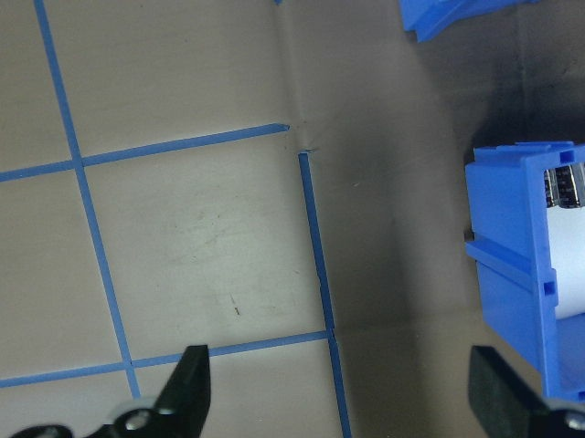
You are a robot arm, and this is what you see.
[request] the spot at pixel (175,233) further from lens than the spot at pixel (512,176)
(Y/N)
[reply] Y.
[request] the spot at pixel (480,403) further from lens than the spot at pixel (246,91)
(Y/N)
[reply] N.
[request] Is the spot at pixel (232,158) less than 20cm out from the lens? (Y/N)
[reply] N.
[request] Would you say the spot at pixel (15,162) lies more than 29cm from where the camera is? (Y/N)
[reply] Y.
